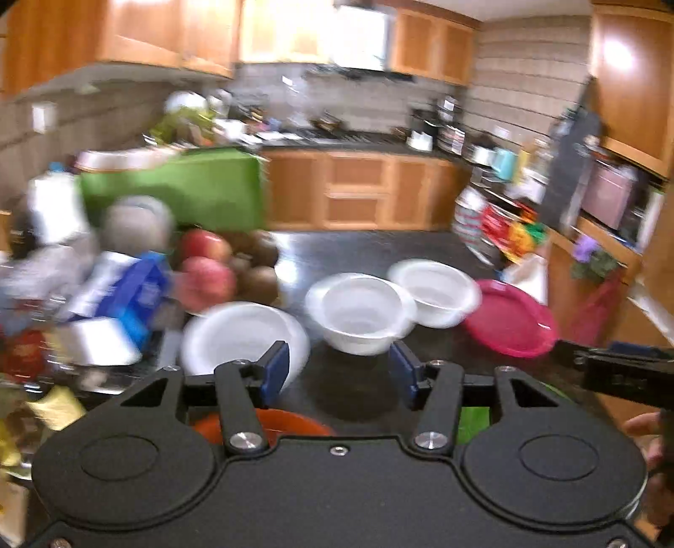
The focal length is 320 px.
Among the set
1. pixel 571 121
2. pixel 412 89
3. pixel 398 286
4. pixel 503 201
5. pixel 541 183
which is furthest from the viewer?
pixel 412 89

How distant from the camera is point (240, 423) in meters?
0.07

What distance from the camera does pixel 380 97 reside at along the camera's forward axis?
2775 mm

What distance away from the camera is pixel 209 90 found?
7.342 feet

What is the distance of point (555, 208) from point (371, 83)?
2158 mm

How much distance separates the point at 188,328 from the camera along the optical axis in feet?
1.37

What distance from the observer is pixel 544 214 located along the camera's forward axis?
1.53 m

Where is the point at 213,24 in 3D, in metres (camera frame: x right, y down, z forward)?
(-0.656, -1.297, 1.142)

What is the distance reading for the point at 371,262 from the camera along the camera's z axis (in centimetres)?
62.0

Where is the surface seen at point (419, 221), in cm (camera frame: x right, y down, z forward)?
(79.2, -53.2, 302.8)

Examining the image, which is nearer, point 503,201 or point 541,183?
point 541,183

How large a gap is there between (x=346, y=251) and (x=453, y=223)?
251.8 cm

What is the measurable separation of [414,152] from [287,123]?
1.24 metres

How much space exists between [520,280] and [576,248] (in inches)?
15.62

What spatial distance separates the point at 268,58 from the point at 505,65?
6.825 ft

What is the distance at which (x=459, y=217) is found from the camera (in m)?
2.69

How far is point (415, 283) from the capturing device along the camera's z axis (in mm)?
505

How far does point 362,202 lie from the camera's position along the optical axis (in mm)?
2813

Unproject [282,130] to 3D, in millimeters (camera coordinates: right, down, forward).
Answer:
(-528, -1331, 2662)

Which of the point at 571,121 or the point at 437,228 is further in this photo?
the point at 437,228

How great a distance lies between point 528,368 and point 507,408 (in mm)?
432

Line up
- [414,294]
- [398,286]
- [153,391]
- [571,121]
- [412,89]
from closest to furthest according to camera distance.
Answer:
1. [153,391]
2. [398,286]
3. [414,294]
4. [571,121]
5. [412,89]

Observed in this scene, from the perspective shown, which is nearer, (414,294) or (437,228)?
(414,294)
